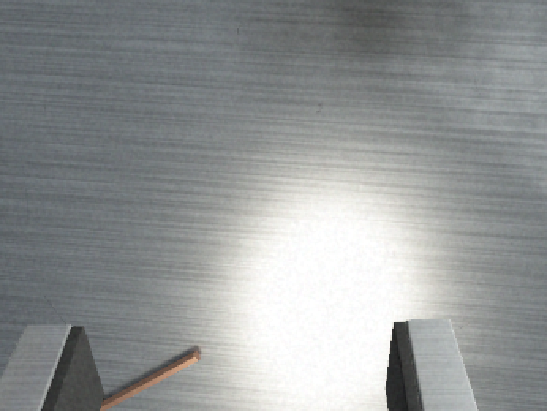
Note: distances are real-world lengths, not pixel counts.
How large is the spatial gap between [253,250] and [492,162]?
87mm

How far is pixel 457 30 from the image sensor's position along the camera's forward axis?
0.594 feet

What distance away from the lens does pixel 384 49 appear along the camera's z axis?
187 mm

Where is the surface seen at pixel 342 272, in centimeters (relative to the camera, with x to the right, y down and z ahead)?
(2.5, 2.4, 22.8)

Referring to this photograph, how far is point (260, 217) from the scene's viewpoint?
0.222 meters

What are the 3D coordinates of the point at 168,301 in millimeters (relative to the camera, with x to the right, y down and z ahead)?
(-39, 36, 246)

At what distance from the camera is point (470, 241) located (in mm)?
214

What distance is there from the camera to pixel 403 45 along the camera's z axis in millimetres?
186

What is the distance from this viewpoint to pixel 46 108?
0.214 metres

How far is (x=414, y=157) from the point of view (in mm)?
202

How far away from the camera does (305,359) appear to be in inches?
9.87

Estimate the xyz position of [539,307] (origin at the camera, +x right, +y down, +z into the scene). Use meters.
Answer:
(0.095, 0.036, 0.223)

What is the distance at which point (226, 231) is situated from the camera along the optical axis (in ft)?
0.745
